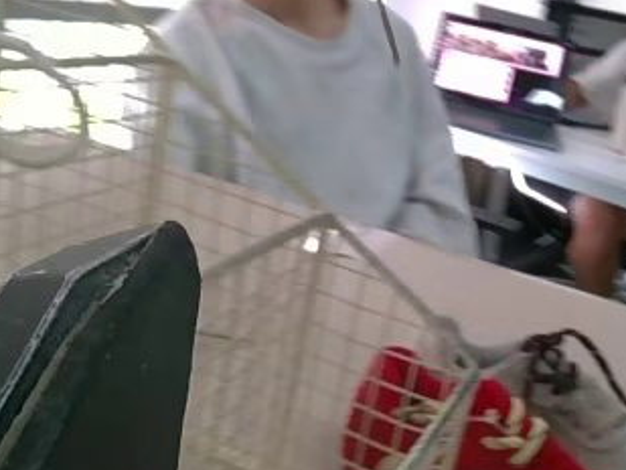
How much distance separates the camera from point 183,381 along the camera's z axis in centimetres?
9.5

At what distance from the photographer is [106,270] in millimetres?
77

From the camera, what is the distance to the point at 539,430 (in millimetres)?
332

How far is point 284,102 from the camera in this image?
93.8 cm

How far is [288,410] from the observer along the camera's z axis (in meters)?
0.353

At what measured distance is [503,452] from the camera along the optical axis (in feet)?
1.082

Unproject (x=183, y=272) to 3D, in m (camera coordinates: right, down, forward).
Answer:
(-0.015, 0.004, 0.095)

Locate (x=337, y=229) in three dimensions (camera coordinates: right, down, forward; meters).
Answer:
(0.009, -0.002, 0.277)

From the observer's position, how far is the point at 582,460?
362mm

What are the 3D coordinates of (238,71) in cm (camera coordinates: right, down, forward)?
(-8.4, -18.9, 92.5)

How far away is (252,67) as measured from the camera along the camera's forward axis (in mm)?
928

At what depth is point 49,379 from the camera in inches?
2.56
